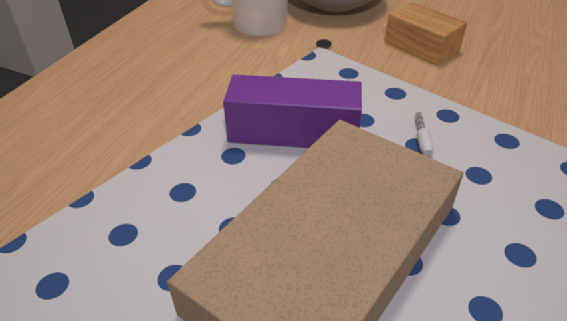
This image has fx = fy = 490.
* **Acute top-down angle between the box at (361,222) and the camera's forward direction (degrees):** 37
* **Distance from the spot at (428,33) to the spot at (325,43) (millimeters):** 118
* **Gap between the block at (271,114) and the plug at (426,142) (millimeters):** 54
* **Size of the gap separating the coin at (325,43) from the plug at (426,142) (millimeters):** 157
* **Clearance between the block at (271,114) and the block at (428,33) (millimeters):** 146
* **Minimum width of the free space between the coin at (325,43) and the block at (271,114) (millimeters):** 139
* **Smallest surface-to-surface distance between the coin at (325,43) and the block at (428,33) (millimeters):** 65
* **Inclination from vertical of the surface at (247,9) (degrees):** 0
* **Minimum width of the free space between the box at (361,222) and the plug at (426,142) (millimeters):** 41
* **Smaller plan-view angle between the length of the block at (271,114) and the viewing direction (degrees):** 83
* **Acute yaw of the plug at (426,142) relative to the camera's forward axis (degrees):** 3
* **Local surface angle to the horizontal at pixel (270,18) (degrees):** 90
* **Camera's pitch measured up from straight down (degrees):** 48
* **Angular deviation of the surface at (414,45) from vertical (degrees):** 0
